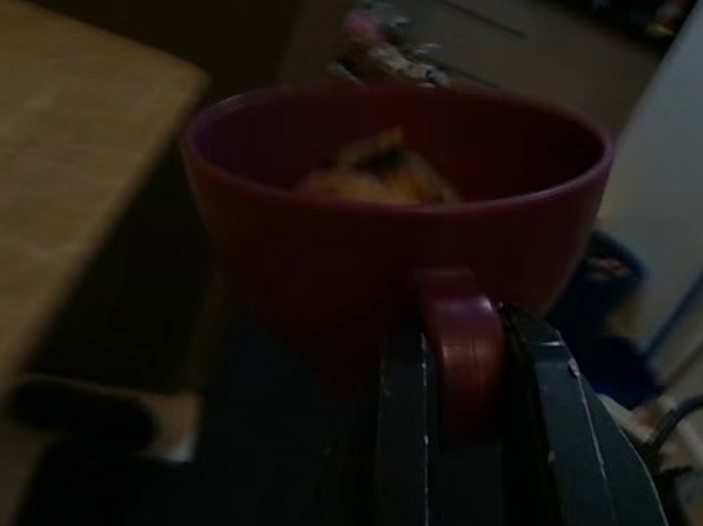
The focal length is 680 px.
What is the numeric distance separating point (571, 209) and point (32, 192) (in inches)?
10.52

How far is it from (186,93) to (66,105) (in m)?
0.080

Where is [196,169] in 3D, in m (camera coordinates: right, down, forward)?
(-0.031, -0.019, 0.137)

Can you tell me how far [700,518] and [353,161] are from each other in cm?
32.9

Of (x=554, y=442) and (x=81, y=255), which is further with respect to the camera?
(x=81, y=255)

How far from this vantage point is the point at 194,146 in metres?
0.154

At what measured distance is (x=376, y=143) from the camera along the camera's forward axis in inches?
7.42

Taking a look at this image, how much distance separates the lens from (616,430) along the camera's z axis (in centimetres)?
7.7

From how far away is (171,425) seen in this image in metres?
1.128

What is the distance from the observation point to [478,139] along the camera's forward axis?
20.7 centimetres

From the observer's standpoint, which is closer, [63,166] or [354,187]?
[354,187]

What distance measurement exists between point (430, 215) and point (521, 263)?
0.022m

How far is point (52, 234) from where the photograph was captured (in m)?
0.294

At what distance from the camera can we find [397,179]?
0.177 m

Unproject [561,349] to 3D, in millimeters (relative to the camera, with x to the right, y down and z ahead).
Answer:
(29, 12, 90)

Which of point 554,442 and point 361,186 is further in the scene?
point 361,186

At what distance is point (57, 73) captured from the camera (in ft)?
1.402

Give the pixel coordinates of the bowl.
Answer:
(401, 212)
